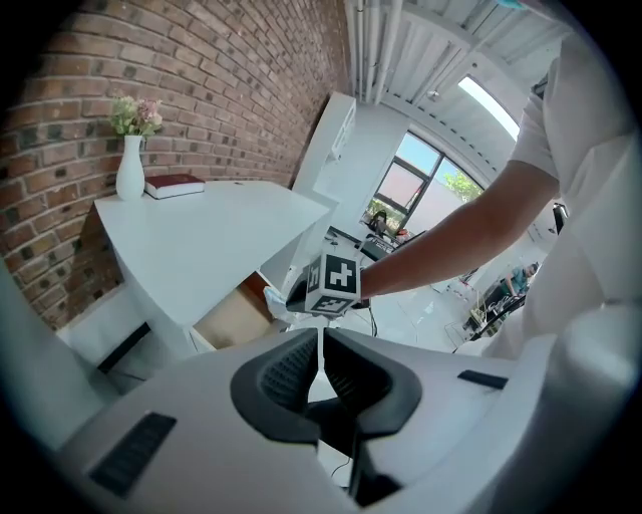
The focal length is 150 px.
At what distance from the camera does the surface at (275, 212) appear? (Unit: centimeters) 69
What's the distance from my viewpoint to the surface at (209, 270)? (Unit: centimeters) 27
distance camera the surface at (347, 164)
(Unit: centimeters) 248
When you look at this picture and think about how far things are from the camera, which would you say is nearer, the surface at (382, 226) or the surface at (255, 298)? surface at (255, 298)
